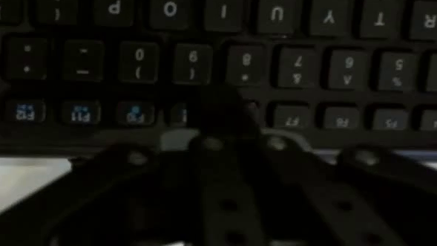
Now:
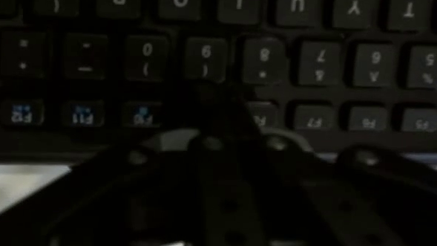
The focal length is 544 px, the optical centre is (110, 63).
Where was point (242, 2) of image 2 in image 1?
[226, 12]
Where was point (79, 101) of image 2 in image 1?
[77, 101]
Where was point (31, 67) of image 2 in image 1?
[34, 70]
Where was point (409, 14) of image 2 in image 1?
[380, 23]
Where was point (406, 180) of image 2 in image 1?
on the gripper
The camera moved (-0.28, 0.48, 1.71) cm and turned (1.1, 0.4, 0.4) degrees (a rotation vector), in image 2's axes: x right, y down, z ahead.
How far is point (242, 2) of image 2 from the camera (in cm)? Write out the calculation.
Same point in image 1: (226, 12)
Lens distortion: small
Without the rotation = (226, 12) rotated by (-1.1, -0.4, -0.4) degrees = (222, 22)
Shift in x = 222 - 242 = -20 px
Pixels from centre = 222 - 110 = 112 px
Depth = (focal length × move right - pixels from centre × move ahead) / shift = (544 × (-0.28) - 112 × 1.71) / (-20) = (-152.32 - 191.52) / (-20) = -343.84 / (-20) = 17.2 cm
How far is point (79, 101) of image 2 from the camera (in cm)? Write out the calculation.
Same point in image 1: (77, 101)
Lens distortion: small
Without the rotation = (77, 101) rotated by (-1.1, -0.4, -0.4) degrees = (73, 112)
Shift in y = 112 - 101 = 11 px
Pixels from centre = 112 - 63 = 49 px
Depth = (focal length × move down - pixels from centre × move ahead) / shift = (544 × 0.48 - 49 × 1.71) / 11 = (261.12 - 83.79) / 11 = 177.33 / 11 = 16.1 cm
